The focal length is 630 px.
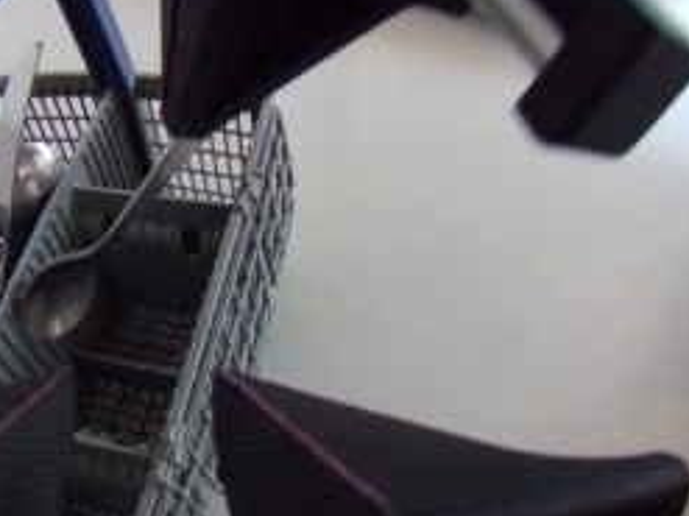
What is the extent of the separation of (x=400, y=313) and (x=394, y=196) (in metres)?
0.080

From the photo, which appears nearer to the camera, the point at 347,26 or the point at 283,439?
the point at 283,439

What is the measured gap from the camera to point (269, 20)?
113 mm

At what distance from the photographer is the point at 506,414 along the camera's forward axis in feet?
1.022

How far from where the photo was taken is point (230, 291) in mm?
223

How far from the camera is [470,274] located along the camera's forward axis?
35.6 cm

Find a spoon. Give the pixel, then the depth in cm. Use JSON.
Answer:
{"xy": [68, 297], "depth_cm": 22.7}

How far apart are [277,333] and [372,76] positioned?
214mm

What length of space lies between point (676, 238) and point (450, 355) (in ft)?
0.600

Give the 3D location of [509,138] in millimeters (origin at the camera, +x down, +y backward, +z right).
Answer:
(-78, -419, 116)

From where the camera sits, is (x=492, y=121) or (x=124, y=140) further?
(x=492, y=121)

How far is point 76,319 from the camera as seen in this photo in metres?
0.235

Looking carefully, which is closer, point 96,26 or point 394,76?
point 96,26

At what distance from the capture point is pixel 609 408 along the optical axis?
314mm

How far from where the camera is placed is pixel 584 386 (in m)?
0.321

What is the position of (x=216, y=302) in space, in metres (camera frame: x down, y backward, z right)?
(0.015, -0.211, -0.043)

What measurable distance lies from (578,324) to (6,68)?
18.37 inches

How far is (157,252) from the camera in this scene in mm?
264
